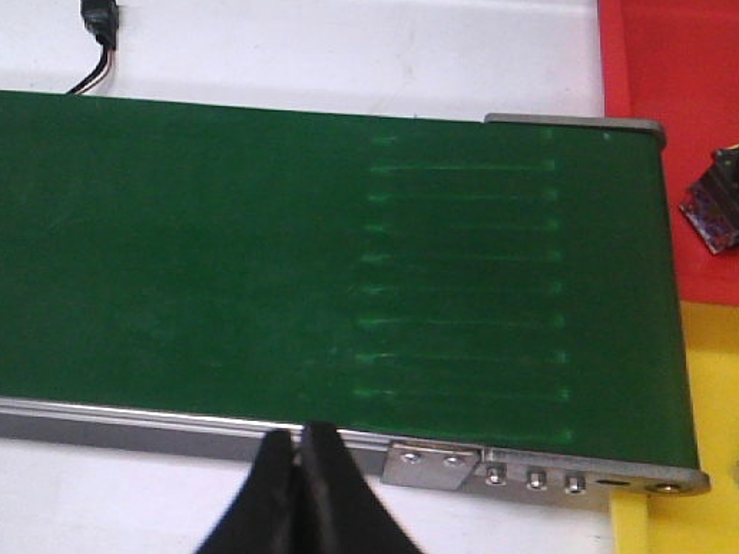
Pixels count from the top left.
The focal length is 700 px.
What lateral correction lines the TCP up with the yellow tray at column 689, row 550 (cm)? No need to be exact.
About 16cm to the right, I think.
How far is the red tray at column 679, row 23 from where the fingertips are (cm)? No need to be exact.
43cm, roughly.
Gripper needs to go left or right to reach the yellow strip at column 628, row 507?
From what I can see, right.
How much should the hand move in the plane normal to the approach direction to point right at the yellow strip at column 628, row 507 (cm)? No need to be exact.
Move the gripper 13cm to the right and 11cm down.
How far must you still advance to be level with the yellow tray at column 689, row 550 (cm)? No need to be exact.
15cm or so.
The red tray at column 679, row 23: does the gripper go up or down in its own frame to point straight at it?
For pointing at the red tray at column 679, row 23, the required vertical shift in gripper coordinates is up.
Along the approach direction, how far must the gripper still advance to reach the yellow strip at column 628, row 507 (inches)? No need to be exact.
Around 5in forward.
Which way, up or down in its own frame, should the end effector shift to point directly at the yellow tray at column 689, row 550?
In gripper coordinates, pointing straight at the yellow tray at column 689, row 550 requires the gripper to move down.
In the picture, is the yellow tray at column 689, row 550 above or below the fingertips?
In the picture, the yellow tray at column 689, row 550 is below the fingertips.
